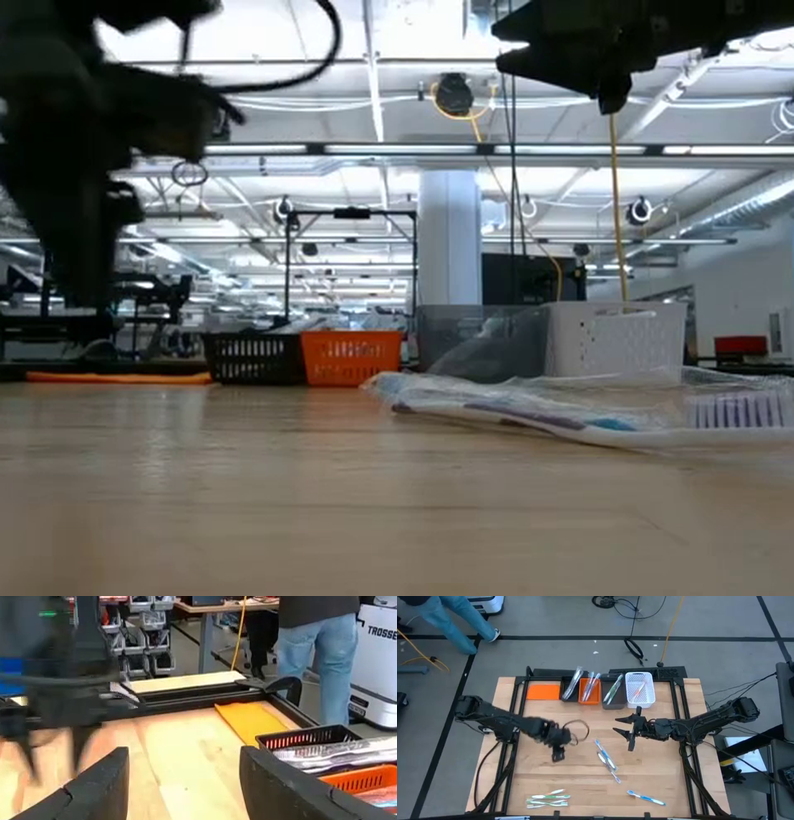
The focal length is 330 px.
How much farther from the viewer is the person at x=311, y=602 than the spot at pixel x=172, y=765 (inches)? 39.8 inches
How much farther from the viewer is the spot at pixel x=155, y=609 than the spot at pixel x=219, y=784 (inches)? 64.5 inches
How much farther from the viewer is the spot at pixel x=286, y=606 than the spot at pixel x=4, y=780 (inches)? 44.4 inches
